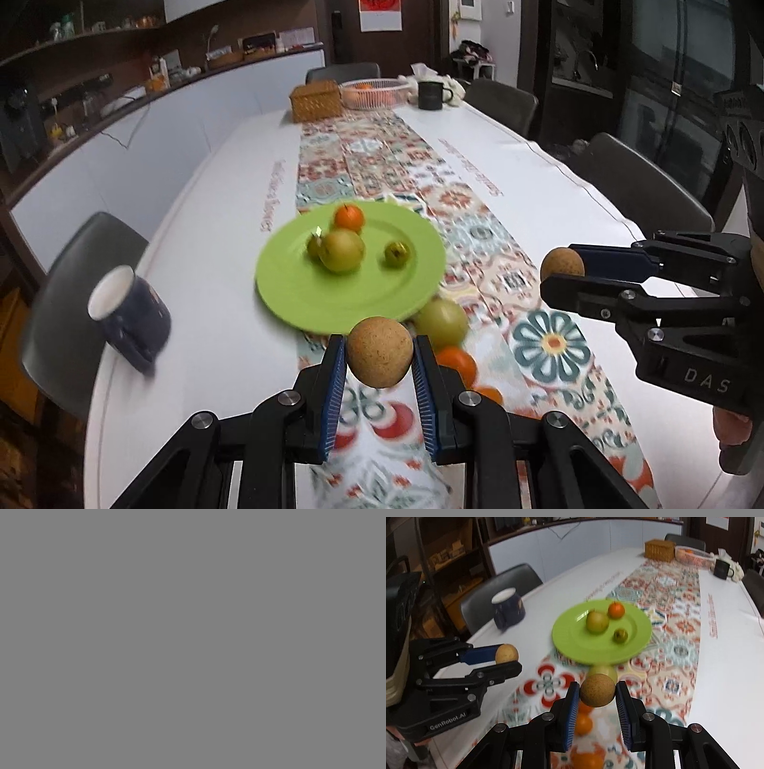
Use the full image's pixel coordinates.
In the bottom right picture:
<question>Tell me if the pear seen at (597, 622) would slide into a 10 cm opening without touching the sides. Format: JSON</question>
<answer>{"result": true}</answer>
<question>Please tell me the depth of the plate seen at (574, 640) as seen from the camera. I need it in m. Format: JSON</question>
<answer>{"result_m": 0.346}</answer>
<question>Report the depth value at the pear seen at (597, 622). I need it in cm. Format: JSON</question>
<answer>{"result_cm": 33.2}</answer>
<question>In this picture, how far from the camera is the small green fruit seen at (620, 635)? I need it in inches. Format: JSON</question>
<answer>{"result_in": 12.4}</answer>
